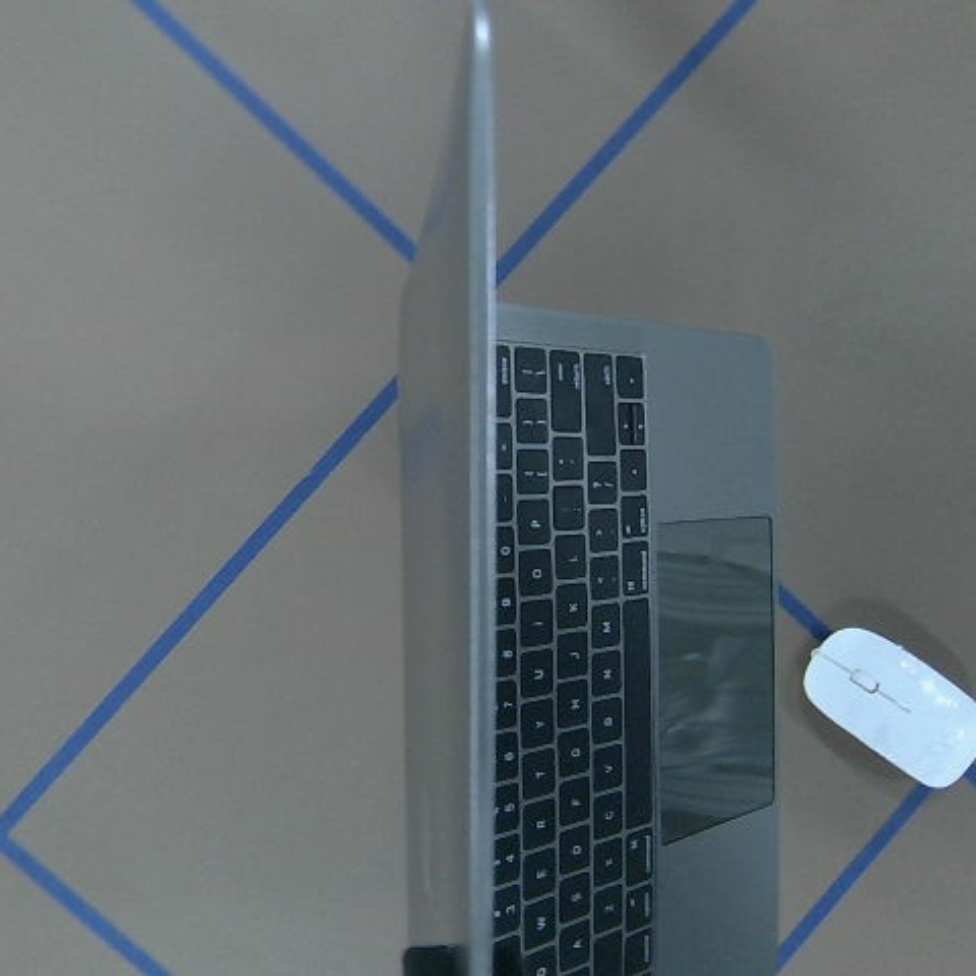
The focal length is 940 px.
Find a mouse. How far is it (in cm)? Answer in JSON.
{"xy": [867, 682], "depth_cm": 54.5}
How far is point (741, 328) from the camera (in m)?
0.557
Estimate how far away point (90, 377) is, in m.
0.532
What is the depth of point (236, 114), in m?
0.535
